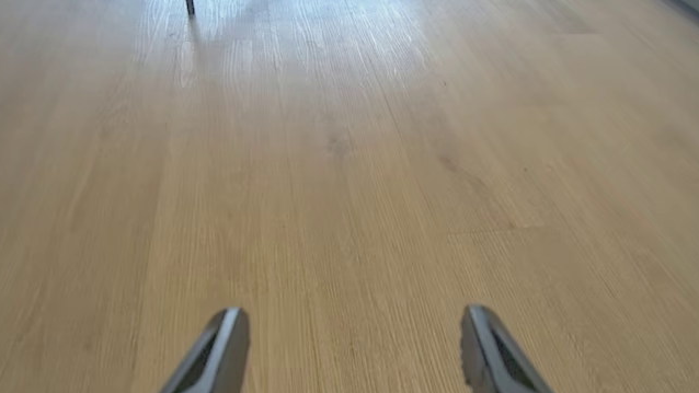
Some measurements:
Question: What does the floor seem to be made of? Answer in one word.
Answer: Wood

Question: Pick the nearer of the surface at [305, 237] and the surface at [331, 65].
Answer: the surface at [305, 237]

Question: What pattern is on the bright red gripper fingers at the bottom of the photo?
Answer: The fingers are grey and black, not red.

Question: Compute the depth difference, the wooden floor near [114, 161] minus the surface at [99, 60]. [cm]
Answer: -23.9 centimetres

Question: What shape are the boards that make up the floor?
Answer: They are long, straight rectangular planks.

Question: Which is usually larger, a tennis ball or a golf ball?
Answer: A tennis ball

